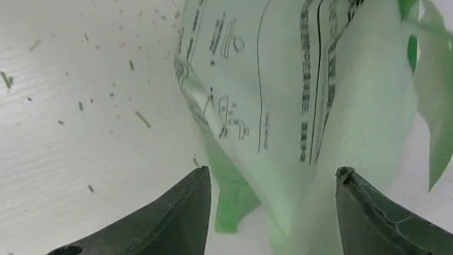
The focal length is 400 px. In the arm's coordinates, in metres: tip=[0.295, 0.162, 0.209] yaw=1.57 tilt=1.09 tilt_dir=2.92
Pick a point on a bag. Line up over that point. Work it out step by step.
Bag: at (297, 77)
Going straight down, the gripper lands at: (183, 185)
Offset right in the picture ≈ 0.031 m
Offset up in the picture ≈ 0.053 m
Picture right, in the arm's axes = (cos(yaw), sin(yaw)) = (cos(1.57), sin(1.57)) = (0.001, 1.000)
Picture up, in the arm's axes = (-sin(yaw), cos(yaw)) = (-1.000, 0.001)
Move = offset right · picture right + offset up · picture up = 0.031 · (0.001, 1.000) + 0.053 · (-1.000, 0.001) = (-0.053, 0.031) m
Target = tip + move = (0.295, 0.162) + (-0.053, 0.031) = (0.242, 0.193) m
Distance to move = √((-0.053)² + 0.031²) = 0.061 m
Lined up already (within 0.02 m)? 0.061 ≥ 0.02, so no
